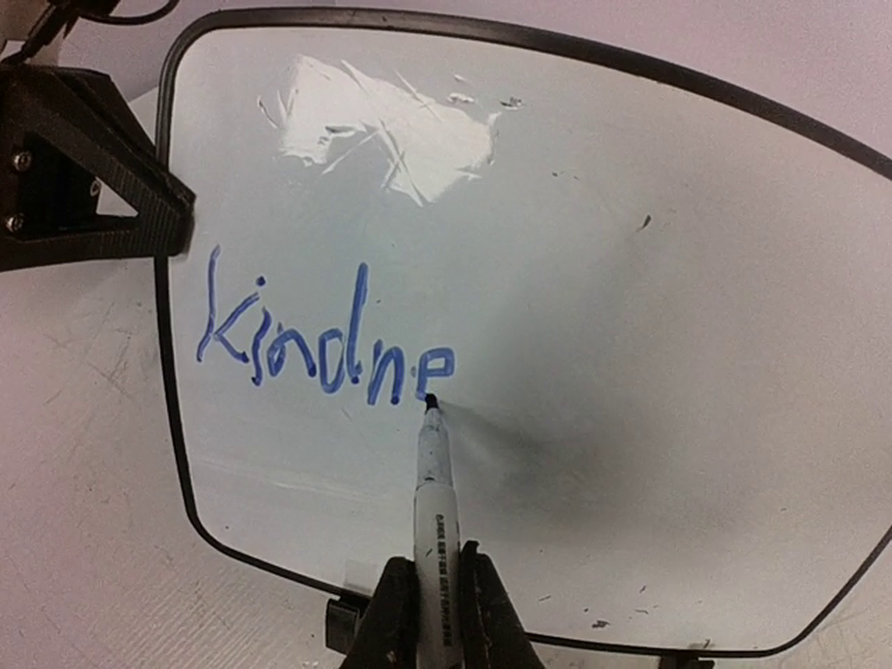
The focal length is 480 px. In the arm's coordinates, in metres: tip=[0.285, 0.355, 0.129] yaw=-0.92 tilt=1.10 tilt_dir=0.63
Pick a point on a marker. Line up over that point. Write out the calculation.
Marker: at (435, 488)
Spot straight below the gripper: (446, 578)
Gap right in the image ~ -0.002 m
Gap up in the image ~ 0.020 m
Image right, in the arm's axes = (cos(yaw), sin(yaw)) = (cos(-0.92), sin(-0.92)) = (0.606, -0.796)
Image up, in the arm's axes = (-sin(yaw), cos(yaw)) = (0.796, 0.606)
Move = gap right * image right + gap up * image up = -0.002 * (0.606, -0.796) + 0.020 * (0.796, 0.606) = (0.015, 0.014) m
Target = tip + move = (0.285, 0.355) + (0.015, 0.014) = (0.300, 0.369) m
Length of the move = sqrt(0.015**2 + 0.014**2) = 0.021 m
Lined up before the move (within 0.02 m)? 0.021 >= 0.02, so no
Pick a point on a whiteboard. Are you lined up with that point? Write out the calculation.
Whiteboard: at (627, 251)
Spot straight below the gripper: (446, 578)
Gap right in the image ~ 0.044 m
Gap up in the image ~ 0.067 m
Image right, in the arm's axes = (cos(yaw), sin(yaw)) = (cos(-0.92), sin(-0.92)) = (0.606, -0.796)
Image up, in the arm's axes = (-sin(yaw), cos(yaw)) = (0.796, 0.606)
Move = gap right * image right + gap up * image up = 0.044 * (0.606, -0.796) + 0.067 * (0.796, 0.606) = (0.080, 0.006) m
Target = tip + move = (0.285, 0.355) + (0.080, 0.006) = (0.365, 0.361) m
Length of the move = sqrt(0.080**2 + 0.006**2) = 0.080 m
Lined up (within 0.02 m)? 0.080 >= 0.02, so no
